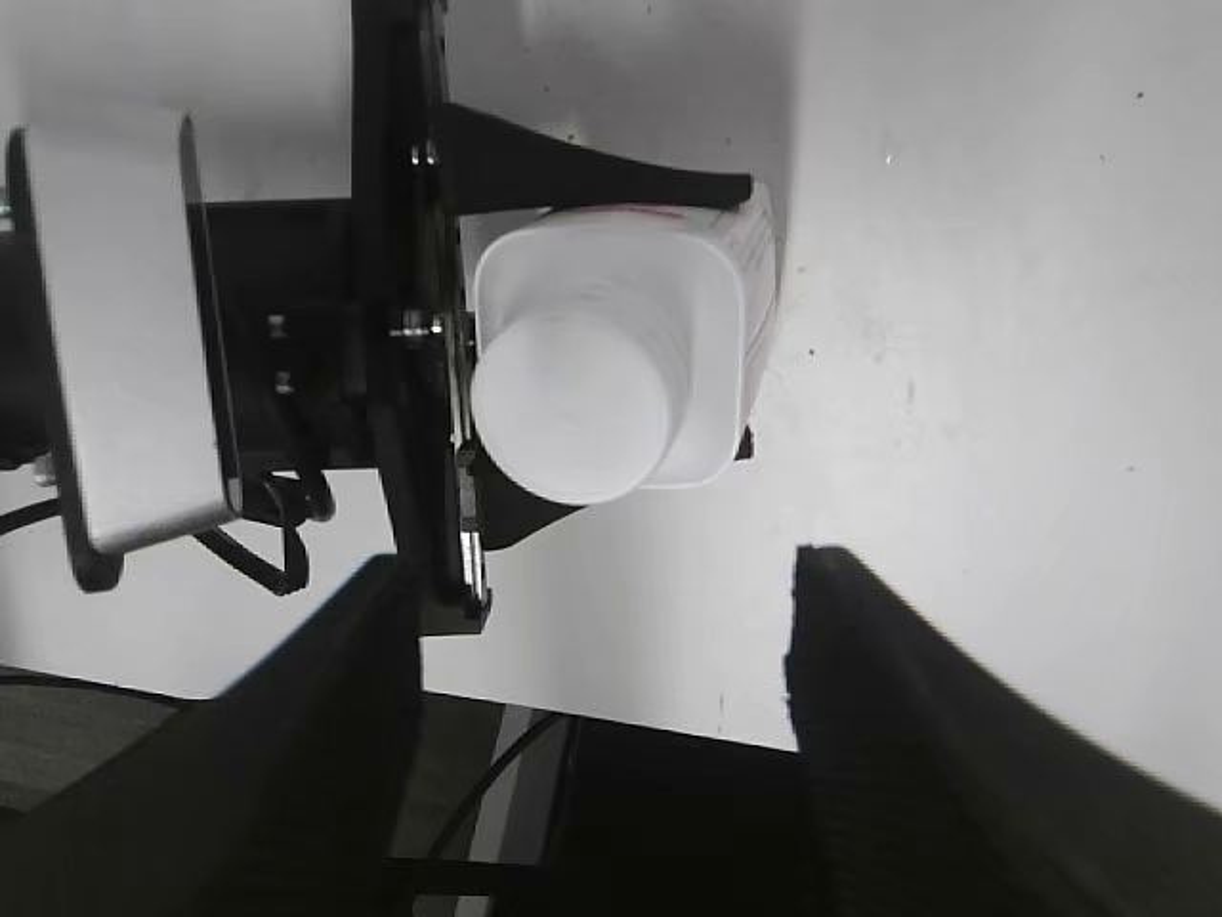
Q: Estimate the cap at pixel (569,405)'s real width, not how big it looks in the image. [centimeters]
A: 3.7 centimeters
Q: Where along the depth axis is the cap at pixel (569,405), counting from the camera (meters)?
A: 0.168 meters
